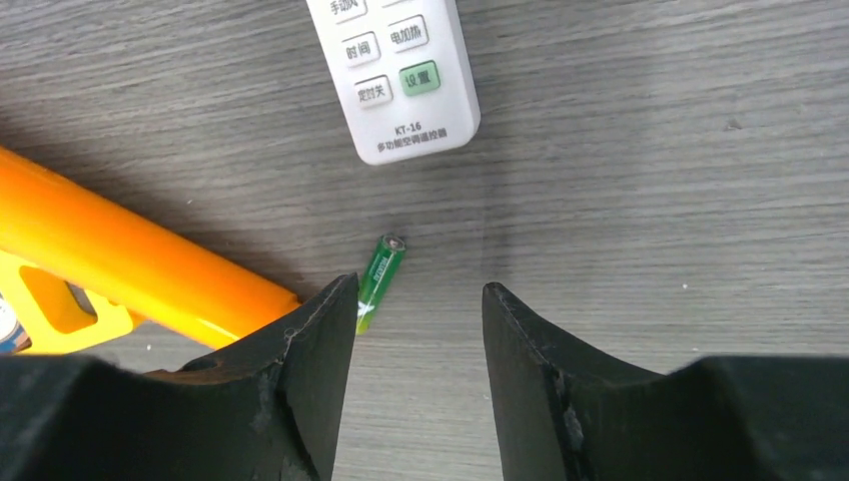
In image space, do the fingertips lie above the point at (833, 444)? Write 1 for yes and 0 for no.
1

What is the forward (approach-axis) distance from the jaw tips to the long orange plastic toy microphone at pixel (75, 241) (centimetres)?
1.4 cm

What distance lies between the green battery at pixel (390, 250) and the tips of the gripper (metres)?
0.017 m

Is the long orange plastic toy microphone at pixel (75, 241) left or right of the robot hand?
left

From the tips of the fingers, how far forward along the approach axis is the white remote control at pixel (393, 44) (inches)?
1.1 in

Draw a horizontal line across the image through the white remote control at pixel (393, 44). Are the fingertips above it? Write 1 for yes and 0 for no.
0

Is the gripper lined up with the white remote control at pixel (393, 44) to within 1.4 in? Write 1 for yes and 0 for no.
0

